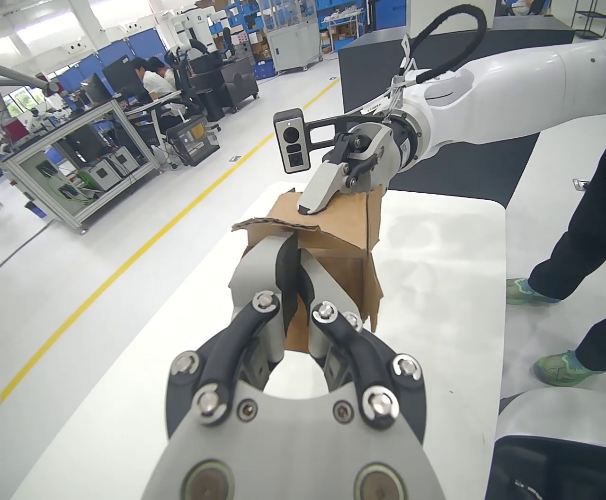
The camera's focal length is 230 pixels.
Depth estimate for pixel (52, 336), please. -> 1.44 m
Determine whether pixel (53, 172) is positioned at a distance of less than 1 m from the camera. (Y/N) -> N
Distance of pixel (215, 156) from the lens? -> 2.74 m
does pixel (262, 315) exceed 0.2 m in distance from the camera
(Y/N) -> N
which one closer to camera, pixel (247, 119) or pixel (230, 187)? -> pixel (230, 187)
